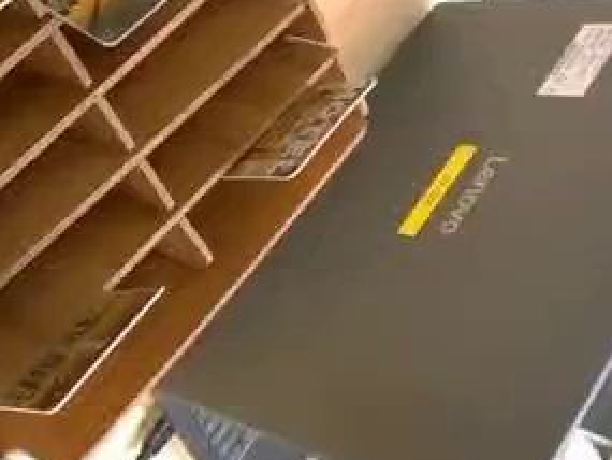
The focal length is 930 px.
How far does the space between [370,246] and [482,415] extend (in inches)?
5.56

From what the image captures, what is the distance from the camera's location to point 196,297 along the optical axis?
1.100 feet

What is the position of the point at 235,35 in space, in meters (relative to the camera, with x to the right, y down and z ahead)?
(-0.027, -0.072, 0.357)

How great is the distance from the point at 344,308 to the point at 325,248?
55 mm

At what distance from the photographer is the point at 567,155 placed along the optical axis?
1.722ft

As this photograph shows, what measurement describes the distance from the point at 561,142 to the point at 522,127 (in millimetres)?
30

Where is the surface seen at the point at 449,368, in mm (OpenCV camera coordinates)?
(69, 68, 452)

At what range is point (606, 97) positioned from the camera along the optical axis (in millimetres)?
545

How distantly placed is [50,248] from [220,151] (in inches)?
2.83

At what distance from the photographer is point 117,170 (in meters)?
0.310

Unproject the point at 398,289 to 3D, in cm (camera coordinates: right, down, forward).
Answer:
(4.8, 3.3, 50.4)

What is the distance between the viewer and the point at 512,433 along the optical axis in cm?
41.3

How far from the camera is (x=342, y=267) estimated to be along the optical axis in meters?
0.535

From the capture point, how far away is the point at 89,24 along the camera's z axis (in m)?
0.292

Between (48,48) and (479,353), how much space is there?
25.4 cm

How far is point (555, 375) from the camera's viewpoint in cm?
42.7

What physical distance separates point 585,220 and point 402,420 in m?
0.141

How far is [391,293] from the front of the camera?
19.86 inches
